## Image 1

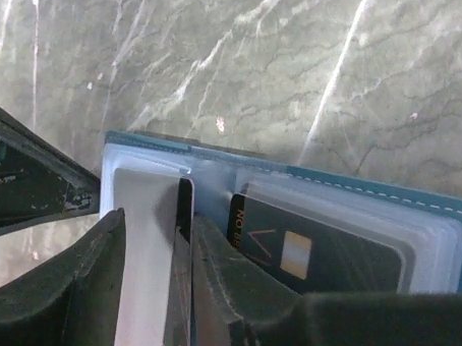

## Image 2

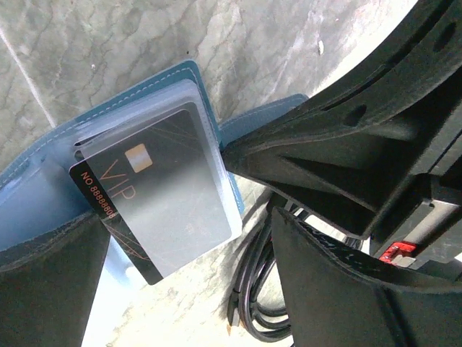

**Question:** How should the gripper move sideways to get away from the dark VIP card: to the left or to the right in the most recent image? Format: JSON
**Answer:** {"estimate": "right"}

